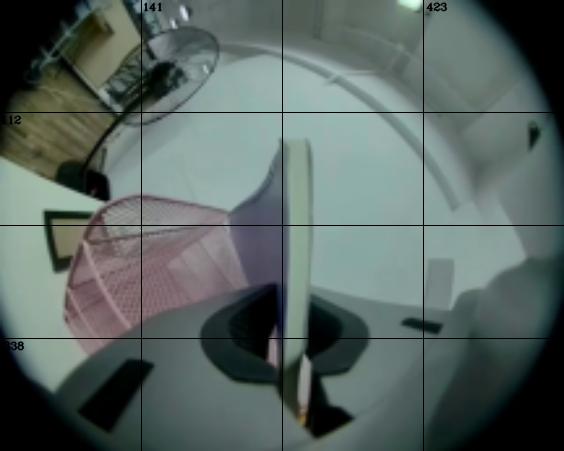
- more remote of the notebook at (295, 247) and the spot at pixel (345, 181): The spot at pixel (345, 181).
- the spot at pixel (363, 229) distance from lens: 46.6 cm.
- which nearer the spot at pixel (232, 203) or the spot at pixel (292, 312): The spot at pixel (292, 312).
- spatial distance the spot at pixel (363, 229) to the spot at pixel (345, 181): 21.0 cm.
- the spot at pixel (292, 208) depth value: 6.3 cm.
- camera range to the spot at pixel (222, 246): 33.1 cm.
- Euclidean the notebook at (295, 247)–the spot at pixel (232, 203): 46.9 cm.
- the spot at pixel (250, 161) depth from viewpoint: 51.8 cm.
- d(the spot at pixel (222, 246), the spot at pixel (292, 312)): 31.3 cm.
